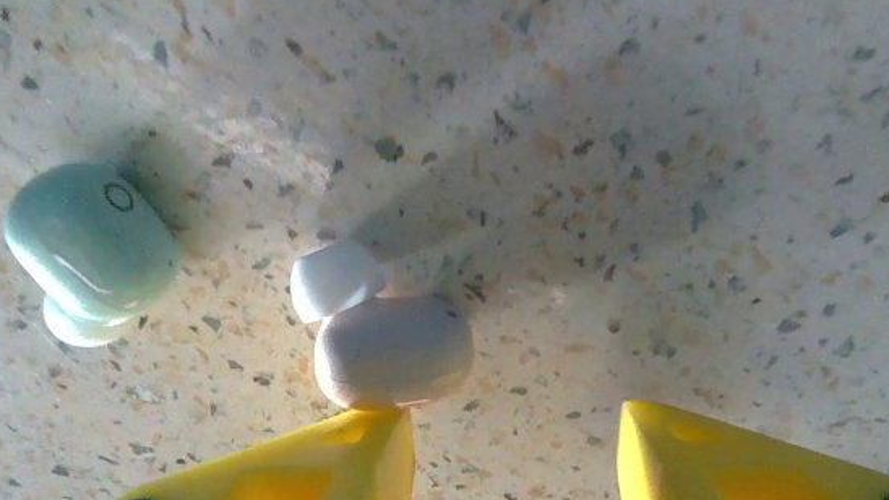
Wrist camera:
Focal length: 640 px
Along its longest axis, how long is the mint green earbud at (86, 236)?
about 23mm
